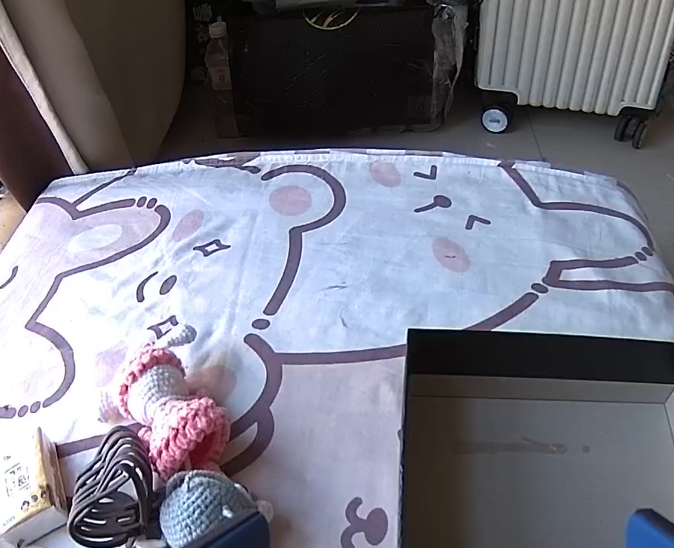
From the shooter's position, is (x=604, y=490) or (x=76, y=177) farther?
(x=76, y=177)

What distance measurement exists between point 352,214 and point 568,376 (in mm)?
270

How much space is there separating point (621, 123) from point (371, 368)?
820 millimetres

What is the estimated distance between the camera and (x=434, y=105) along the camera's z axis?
0.94m

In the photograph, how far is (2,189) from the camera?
2.584ft

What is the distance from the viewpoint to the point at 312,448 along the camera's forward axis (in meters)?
0.35

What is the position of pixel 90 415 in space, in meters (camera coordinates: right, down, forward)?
(-0.196, 0.099, 0.394)

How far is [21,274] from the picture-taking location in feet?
1.79

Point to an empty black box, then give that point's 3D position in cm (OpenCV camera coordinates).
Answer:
[553, 494], at (13.4, 13.7, 30.9)

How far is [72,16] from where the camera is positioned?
0.56m

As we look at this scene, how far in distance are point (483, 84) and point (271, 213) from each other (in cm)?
58.2

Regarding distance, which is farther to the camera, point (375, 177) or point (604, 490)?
point (375, 177)

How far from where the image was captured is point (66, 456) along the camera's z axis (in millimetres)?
369

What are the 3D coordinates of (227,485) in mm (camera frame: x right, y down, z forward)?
(-66, 117, 298)

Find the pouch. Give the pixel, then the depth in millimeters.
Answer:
(195, 507), 277 millimeters

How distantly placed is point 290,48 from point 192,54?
305mm

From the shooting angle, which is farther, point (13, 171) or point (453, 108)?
point (453, 108)

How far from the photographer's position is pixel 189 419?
12.74 inches

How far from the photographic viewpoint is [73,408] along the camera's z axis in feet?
1.31
